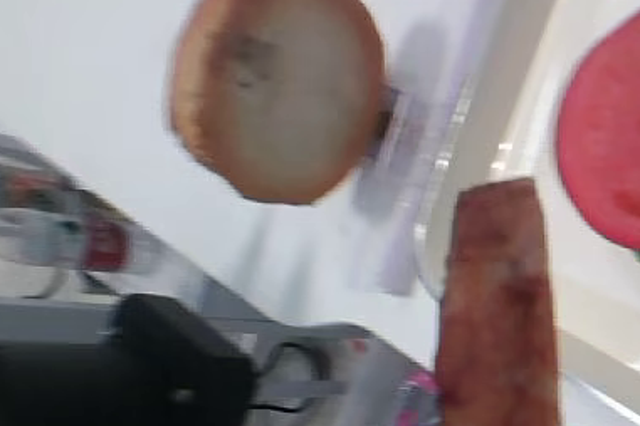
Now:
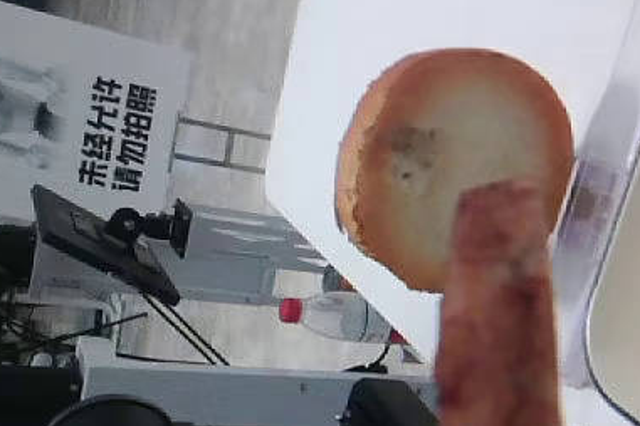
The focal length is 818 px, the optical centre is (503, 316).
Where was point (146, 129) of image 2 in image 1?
out of view
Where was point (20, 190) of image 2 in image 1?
out of view
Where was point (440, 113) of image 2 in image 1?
[278, 27]
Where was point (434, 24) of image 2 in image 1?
out of view
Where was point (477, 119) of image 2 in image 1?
[310, 40]
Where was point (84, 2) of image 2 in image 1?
out of view
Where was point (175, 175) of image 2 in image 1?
out of view
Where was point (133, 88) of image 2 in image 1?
out of view
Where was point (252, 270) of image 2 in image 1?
out of view
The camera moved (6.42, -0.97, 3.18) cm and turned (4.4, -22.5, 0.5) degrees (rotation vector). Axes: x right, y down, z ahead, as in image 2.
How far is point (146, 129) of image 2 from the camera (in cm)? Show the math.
Match in image 1: out of view, so can't triangulate
Depth by eye ≈ 284.6 cm
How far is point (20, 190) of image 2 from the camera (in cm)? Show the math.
Match in image 1: out of view, so can't triangulate
Depth by eye ≈ 271.1 cm
